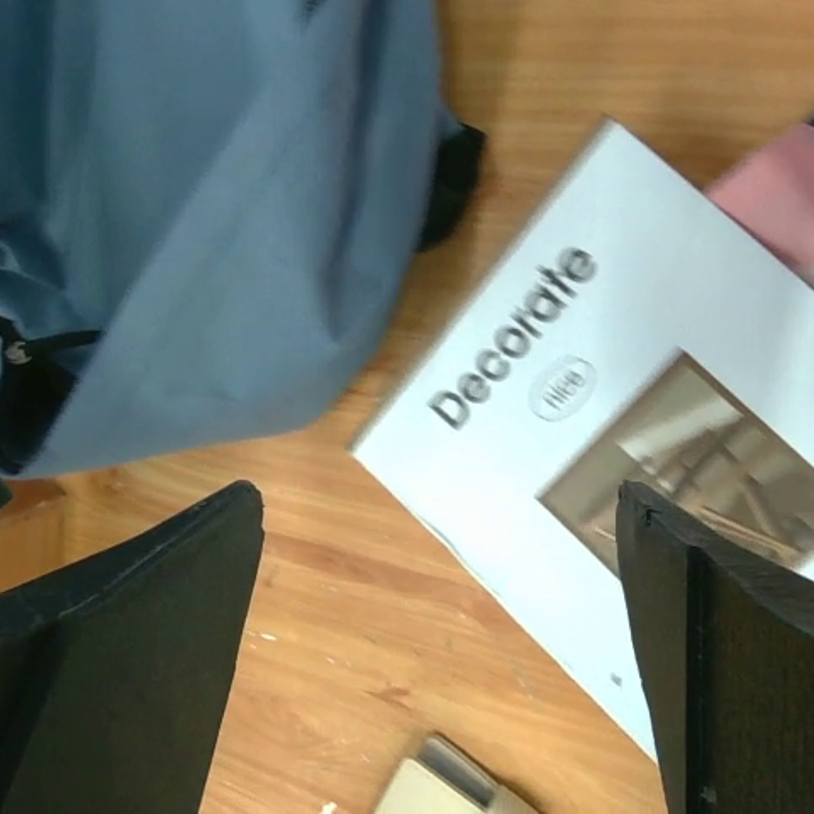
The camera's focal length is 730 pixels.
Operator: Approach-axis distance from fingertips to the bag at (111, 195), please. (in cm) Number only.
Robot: 21.8
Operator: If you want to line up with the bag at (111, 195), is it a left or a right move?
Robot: left
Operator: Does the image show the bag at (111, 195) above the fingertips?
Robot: yes
